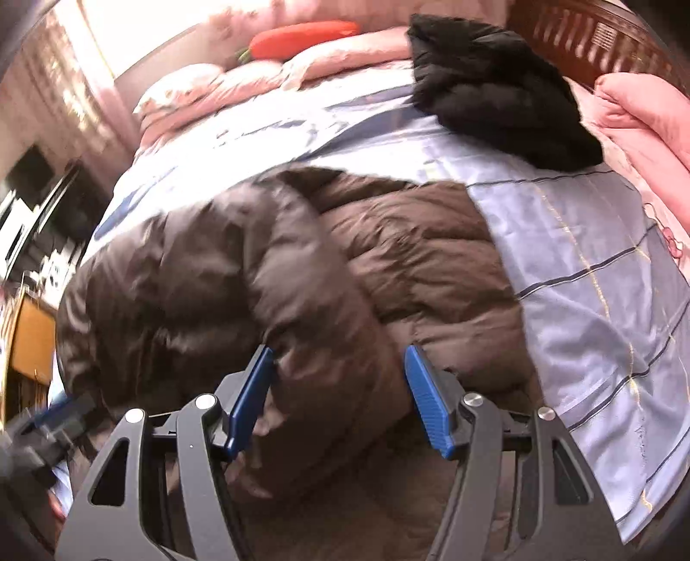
measured depth of the point at (x=497, y=202): 300 mm.
deeper object, the point at (x=248, y=172) vs the point at (x=224, y=83): The point at (x=224, y=83).
depth reading for the point at (x=501, y=217): 284 mm.
range delta the point at (x=185, y=116) minus the point at (x=365, y=270): 569 mm.
the point at (x=171, y=246) z distance from camera: 161 mm.
true distance the point at (x=497, y=202) to the point at (x=501, y=217): 30 mm.
